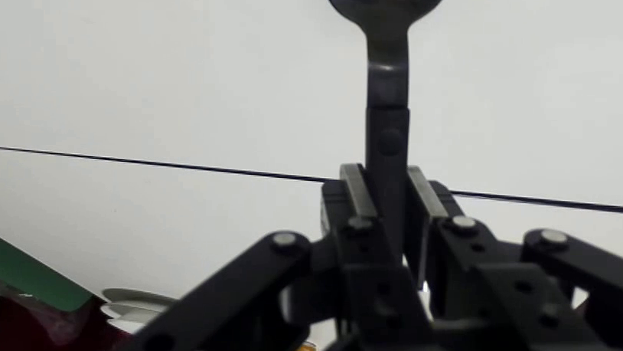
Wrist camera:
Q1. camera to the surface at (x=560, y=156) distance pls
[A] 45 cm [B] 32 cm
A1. [B]

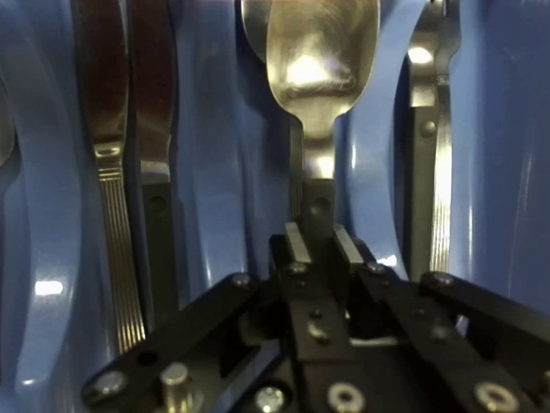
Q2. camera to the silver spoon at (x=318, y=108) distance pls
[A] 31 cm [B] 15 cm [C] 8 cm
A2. [B]

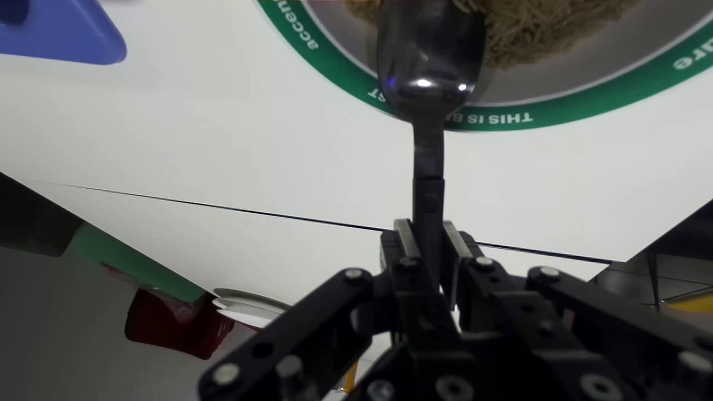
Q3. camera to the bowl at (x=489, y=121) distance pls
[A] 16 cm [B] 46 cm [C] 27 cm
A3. [A]

